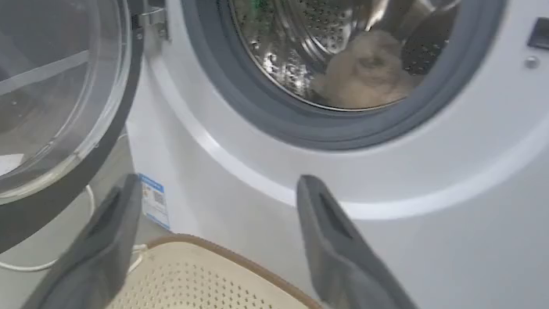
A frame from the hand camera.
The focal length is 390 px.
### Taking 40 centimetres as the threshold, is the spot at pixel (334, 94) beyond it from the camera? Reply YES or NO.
YES.

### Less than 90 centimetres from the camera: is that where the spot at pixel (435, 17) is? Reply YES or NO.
YES.

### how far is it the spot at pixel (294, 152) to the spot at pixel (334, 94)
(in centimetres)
18.9 centimetres.

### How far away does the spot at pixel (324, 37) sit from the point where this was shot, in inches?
31.8 inches.

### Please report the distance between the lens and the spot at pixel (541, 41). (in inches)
12.2 inches.

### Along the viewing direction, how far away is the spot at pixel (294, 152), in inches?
19.1 inches.

